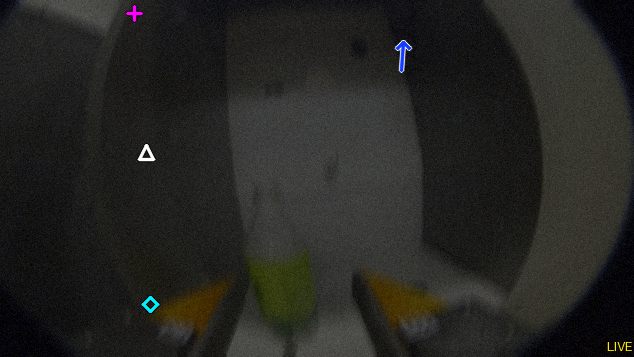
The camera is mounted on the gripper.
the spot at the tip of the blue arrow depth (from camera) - 379 millimeters
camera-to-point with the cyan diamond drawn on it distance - 109 millimeters
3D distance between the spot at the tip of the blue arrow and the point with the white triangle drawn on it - 505 millimeters
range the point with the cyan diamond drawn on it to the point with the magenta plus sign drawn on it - 266 millimeters
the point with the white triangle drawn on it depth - 141 millimeters
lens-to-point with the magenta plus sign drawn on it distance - 89 millimeters
